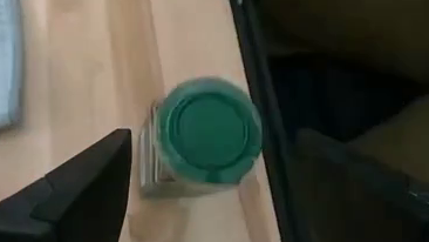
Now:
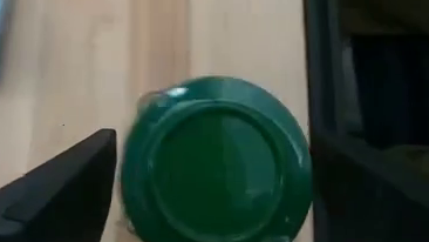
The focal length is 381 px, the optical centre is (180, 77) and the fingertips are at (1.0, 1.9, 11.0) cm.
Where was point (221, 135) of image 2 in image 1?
[208, 110]
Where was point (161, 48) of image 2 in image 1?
[140, 83]
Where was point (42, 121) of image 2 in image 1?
[58, 147]
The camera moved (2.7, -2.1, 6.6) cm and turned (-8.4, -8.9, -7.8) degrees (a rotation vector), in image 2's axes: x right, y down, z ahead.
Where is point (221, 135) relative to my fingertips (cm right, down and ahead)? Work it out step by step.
Same point in image 1: (208, 110)
Lens distortion: small
With the camera's turn undone = (208, 110) rotated by (8.4, 8.9, 7.8) degrees = (267, 62)
Disparity in y = 62 - 135 = -73 px
Pixels from centre = 62 - 77 = -15 px
Depth = (focal length * move down - pixels from centre * move ahead) / disparity = (381 * (-2.1) - (-15) * 6.6) / (-73) = (-800.1 - (-99)) / (-73) = -701.1 / (-73) = 9.6 cm
Right of the camera = (x - centre x) * depth / focal length = (221 - 180) * 9.6 / 381 = 1.0 cm
Down from the camera = (y - centre y) * depth / focal length = (135 - 77) * 9.6 / 381 = 1.5 cm
Offset = (right, down, depth) - fingertips = (1.0, 1.5, 9.6) - (1.0, 1.9, 11.0) = (0.0, -0.4, -1.4) cm
Is that point where the fingertips would close? yes
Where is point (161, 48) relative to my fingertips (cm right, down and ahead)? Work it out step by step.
Same point in image 1: (140, 83)
Lens distortion: small
With the camera's turn undone = (140, 83) rotated by (8.4, 8.9, 7.8) degrees = (203, 26)
Disparity in x = 203 - 161 = 42 px
Pixels from centre = 203 - 180 = 23 px
Depth = (focal length * move right - pixels from centre * move ahead) / disparity = (381 * 2.7 - 23 * 6.6) / 42 = (1028.7 - 151.8) / 42 = 876.9 / 42 = 20.9 cm
Right of the camera = (x - centre x) * depth / focal length = (161 - 180) * 20.9 / 381 = -1.0 cm
Down from the camera = (y - centre y) * depth / focal length = (48 - 77) * 20.9 / 381 = -1.6 cm
Offset = (right, down, depth) - fingertips = (-1.0, -1.6, 20.9) - (1.0, 1.9, 11.0) = (-2.0, -3.5, 9.9) cm
Is that point where the fingertips would close? no
